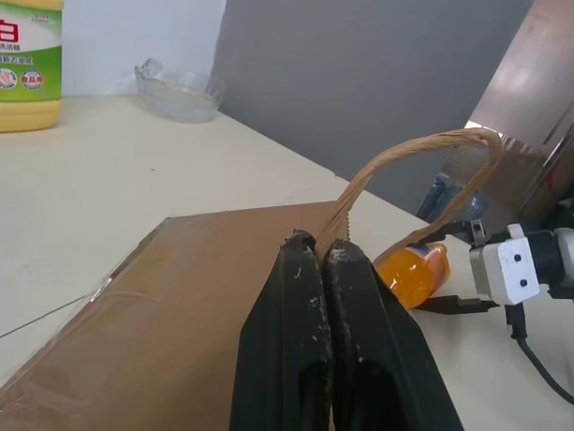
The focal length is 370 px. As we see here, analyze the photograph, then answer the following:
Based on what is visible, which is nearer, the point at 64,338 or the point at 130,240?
the point at 64,338

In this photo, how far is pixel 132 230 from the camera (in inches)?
13.85

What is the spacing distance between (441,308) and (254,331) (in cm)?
34.5

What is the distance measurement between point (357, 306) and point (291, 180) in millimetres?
525

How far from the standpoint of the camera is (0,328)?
0.772 ft

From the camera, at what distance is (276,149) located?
0.69 meters

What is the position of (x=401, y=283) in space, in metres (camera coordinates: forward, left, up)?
(0.347, -0.107, -0.064)

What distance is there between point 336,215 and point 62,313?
9.72 inches

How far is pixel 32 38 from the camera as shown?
0.40 m

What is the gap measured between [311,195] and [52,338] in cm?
38.8

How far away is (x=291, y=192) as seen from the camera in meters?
0.54

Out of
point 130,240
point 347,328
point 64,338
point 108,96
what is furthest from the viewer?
point 108,96

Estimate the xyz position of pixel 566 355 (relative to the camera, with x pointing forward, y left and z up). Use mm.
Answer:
(387, -294, -148)

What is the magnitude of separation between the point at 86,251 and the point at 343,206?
0.29 metres

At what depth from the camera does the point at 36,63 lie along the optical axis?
41.5 centimetres

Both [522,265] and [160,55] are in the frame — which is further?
[160,55]

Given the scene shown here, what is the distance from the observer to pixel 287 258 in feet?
0.26

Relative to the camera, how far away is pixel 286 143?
0.80m

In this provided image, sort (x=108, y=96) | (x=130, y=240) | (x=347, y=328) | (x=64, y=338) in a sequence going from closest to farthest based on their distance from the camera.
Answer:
(x=347, y=328) → (x=64, y=338) → (x=130, y=240) → (x=108, y=96)

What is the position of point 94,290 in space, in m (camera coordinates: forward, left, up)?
(0.281, 0.148, -0.058)

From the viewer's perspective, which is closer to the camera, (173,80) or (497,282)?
(497,282)

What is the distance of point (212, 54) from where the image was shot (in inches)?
31.08

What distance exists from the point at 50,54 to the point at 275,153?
36.2 centimetres
